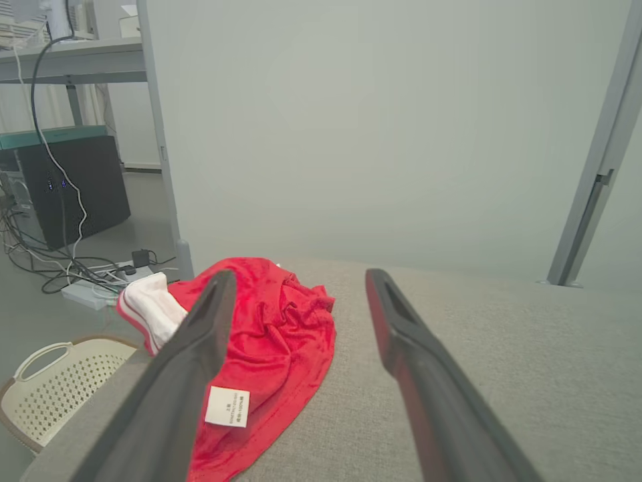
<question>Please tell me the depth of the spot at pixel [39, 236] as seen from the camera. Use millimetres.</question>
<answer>approx. 1400mm</answer>
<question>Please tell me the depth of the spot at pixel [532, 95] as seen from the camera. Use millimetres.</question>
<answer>approx. 661mm</answer>
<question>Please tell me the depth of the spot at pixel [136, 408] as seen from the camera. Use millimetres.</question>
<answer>approx. 58mm</answer>
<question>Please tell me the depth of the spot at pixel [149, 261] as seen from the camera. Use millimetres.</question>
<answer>approx. 1280mm</answer>
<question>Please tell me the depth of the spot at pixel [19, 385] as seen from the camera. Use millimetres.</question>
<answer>approx. 569mm</answer>
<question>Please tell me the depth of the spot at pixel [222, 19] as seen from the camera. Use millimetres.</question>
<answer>approx. 720mm</answer>
